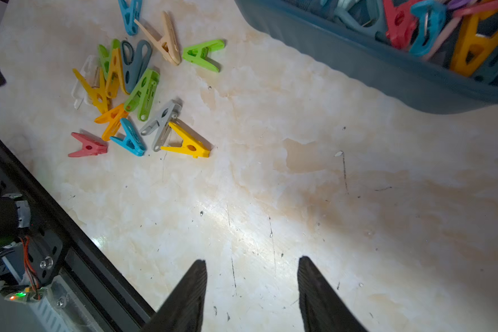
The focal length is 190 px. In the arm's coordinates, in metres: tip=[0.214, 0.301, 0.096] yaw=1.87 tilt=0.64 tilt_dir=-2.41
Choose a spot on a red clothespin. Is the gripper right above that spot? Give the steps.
Red clothespin: at (94, 148)
Going straight down, the gripper lands at: (281, 232)
Offset right in the picture ≈ -0.235 m
Offset up in the picture ≈ 0.083 m
Picture right, in the arm's axes = (cos(yaw), sin(yaw)) = (cos(1.87), sin(1.87)) = (-0.295, 0.956)
Picture up, in the arm's axes = (-sin(yaw), cos(yaw)) = (-0.956, -0.295)
Move = offset right × picture right + offset up × picture up = -0.235 × (-0.295, 0.956) + 0.083 × (-0.956, -0.295) = (-0.010, -0.249) m
Goal = tip + move = (0.214, 0.301) + (-0.010, -0.249) = (0.204, 0.052) m
Length of the move = √((-0.010)² + (-0.249)²) = 0.249 m
Lined up (within 0.02 m)? 0.249 ≥ 0.02, so no
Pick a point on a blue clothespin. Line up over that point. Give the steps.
Blue clothespin: at (131, 142)
Going straight down, the gripper lands at: (281, 232)
Offset right in the picture ≈ -0.182 m
Offset up in the picture ≈ 0.089 m
Picture right, in the arm's axes = (cos(yaw), sin(yaw)) = (cos(1.87), sin(1.87)) = (-0.295, 0.956)
Picture up, in the arm's axes = (-sin(yaw), cos(yaw)) = (-0.956, -0.295)
Move = offset right × picture right + offset up × picture up = -0.182 × (-0.295, 0.956) + 0.089 × (-0.956, -0.295) = (-0.031, -0.200) m
Goal = tip + move = (0.214, 0.301) + (-0.031, -0.200) = (0.183, 0.101) m
Length of the move = √((-0.031)² + (-0.200)²) = 0.202 m
Lined up already (within 0.02 m)? 0.202 ≥ 0.02, so no
